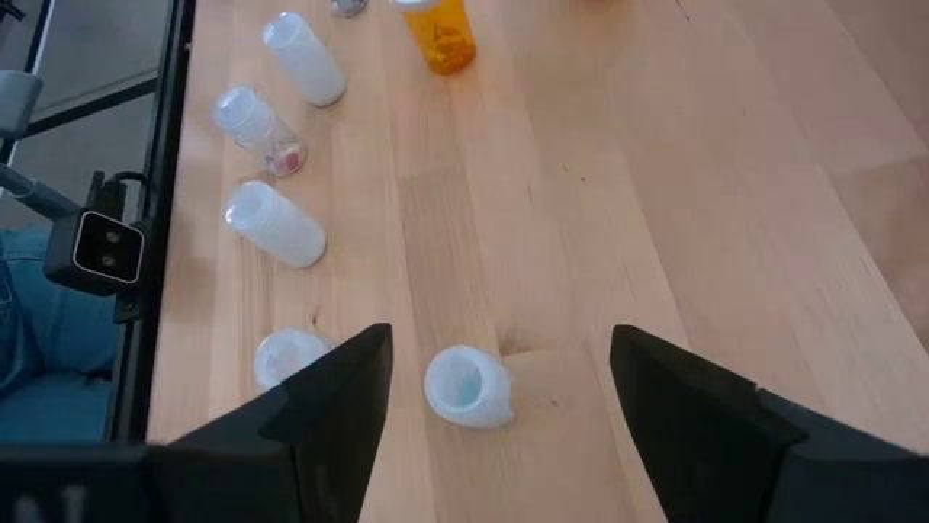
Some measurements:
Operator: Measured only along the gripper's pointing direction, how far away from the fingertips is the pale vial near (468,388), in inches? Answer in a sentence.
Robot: The forward offset of the pale vial near (468,388) from the gripper's fingertips along the gripper's pointing direction is 2.8 in.
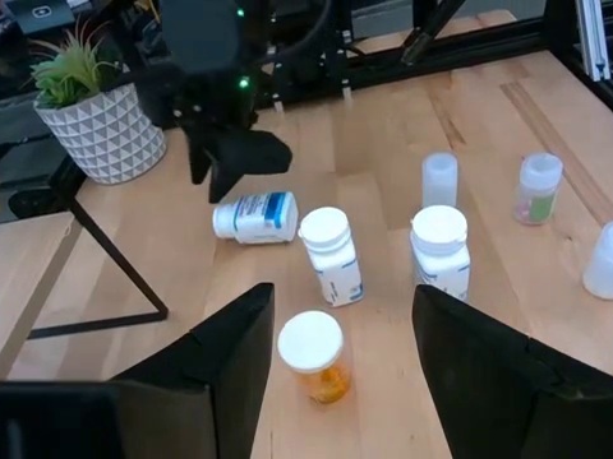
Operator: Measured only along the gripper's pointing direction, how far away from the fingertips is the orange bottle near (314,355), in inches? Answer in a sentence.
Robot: The forward offset of the orange bottle near (314,355) from the gripper's fingertips along the gripper's pointing direction is 5.4 in.
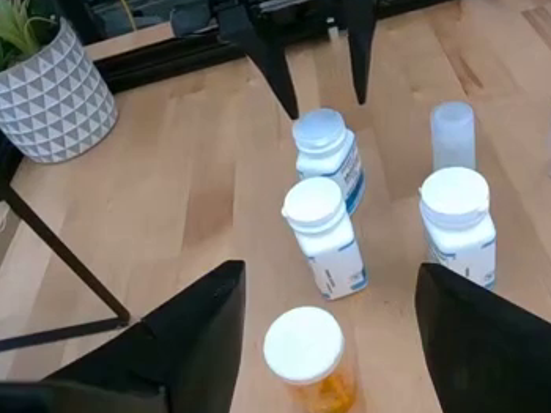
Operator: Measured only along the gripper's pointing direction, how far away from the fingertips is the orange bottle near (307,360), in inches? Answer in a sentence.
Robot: The forward offset of the orange bottle near (307,360) from the gripper's fingertips along the gripper's pointing direction is 5.4 in.
